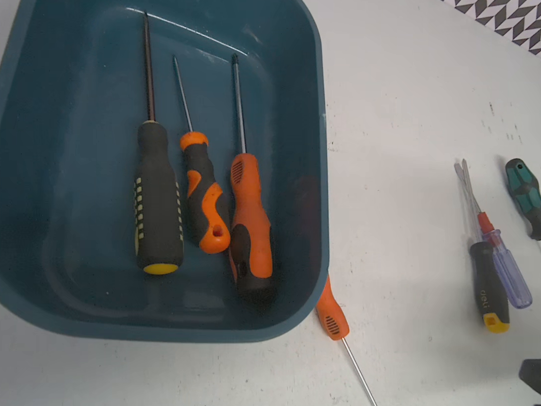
### How long is the handle located at (157, 186), as best you can tell?
Options: 0.045 meters | 0.021 meters | 0.096 meters | 0.203 meters
0.096 meters

### What is the distance between the camera and the handle located at (157, 186)?
Options: 0.034 meters | 0.112 meters | 0.205 meters | 0.062 meters
0.205 meters

### i wonder if the handle located at (157, 186) is wider than 0.01 meters
Options: No | Yes
Yes

